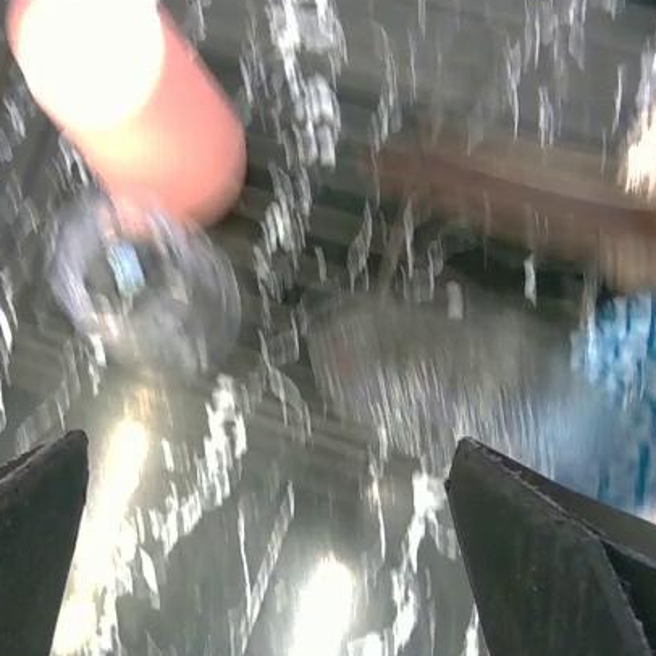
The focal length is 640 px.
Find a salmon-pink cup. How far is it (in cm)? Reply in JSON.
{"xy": [107, 63], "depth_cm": 25.2}
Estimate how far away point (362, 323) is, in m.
0.385
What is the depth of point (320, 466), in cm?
38.3
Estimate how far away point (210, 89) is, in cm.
31.7
